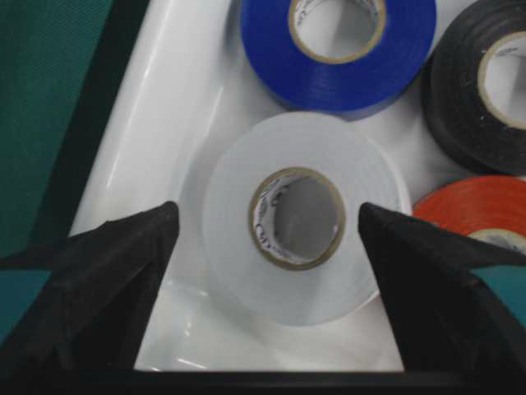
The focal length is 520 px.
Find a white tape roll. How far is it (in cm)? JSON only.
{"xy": [289, 188], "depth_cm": 21.1}
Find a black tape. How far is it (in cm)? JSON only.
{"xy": [485, 144], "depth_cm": 18.7}
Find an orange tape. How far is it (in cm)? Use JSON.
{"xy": [468, 206], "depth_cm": 18.6}
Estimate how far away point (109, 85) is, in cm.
23.2
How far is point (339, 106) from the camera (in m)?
0.194
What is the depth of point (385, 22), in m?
0.194
